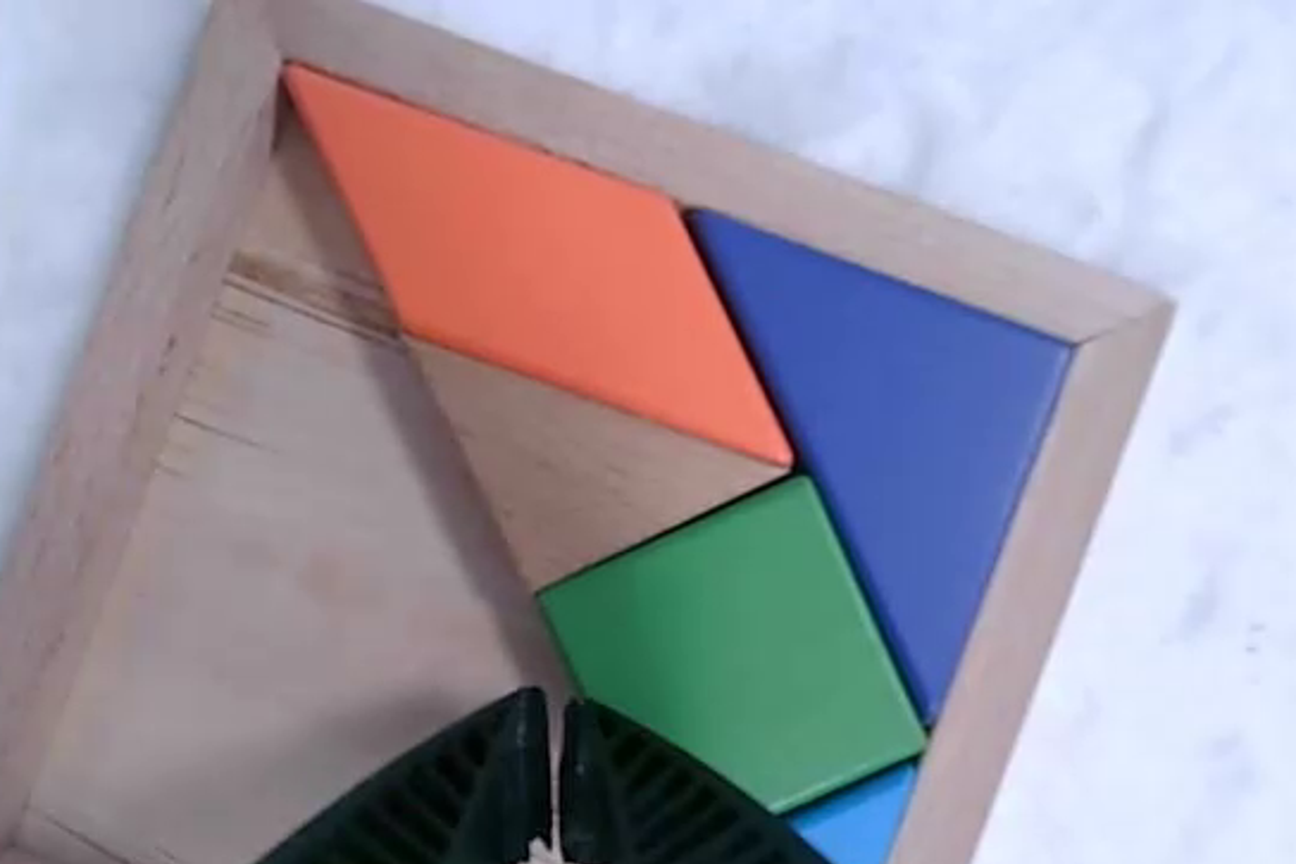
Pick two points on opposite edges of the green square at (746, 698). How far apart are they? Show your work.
Actual span ≈ 3.6 cm
Opposite edges: (672, 531), (794, 807)
Apparent span = √((794 - 672)² + (807 - 531)²) = 302 px
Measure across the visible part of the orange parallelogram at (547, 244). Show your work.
Actual span ≈ 2.5 cm
Opposite edges: (503, 367), (576, 165)
Apparent span = √((576 - 503)² + (367 - 165)²) = 215 px
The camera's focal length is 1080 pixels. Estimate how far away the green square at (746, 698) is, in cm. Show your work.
Distance = focal length · actual span / apparent span = 1080 · 3.6 / 302 = 12.9 cm
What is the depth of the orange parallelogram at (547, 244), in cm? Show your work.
Distance = focal length · actual span / apparent span = 1080 · 2.5 / 215 = 12.6 cm
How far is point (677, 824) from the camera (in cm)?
10.3
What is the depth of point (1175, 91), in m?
0.13
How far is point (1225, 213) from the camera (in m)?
0.14
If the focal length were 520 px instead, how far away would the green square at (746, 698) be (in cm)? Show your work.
Distance = focal length · actual span / apparent span = 520 · 3.6 / 302 = 6.2 cm
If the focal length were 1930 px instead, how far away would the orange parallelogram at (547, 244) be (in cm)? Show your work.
Distance = focal length · actual span / apparent span = 1930 · 2.5 / 215 = 22.4 cm
